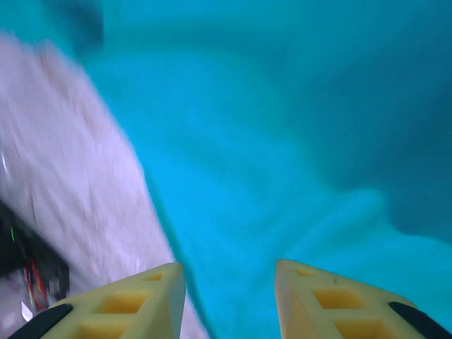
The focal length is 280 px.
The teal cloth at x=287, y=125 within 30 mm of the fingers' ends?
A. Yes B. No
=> B
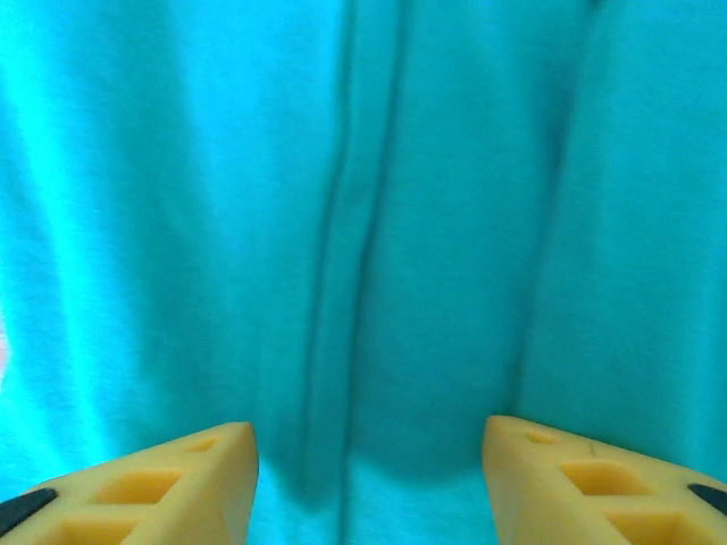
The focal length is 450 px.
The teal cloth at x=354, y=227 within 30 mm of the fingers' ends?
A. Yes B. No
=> B
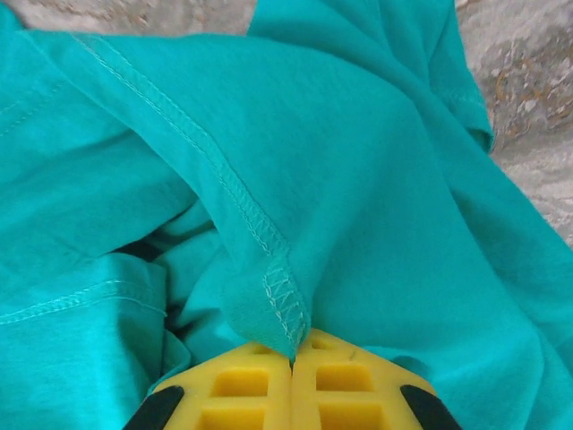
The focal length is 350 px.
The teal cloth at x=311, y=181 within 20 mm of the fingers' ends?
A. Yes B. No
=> B
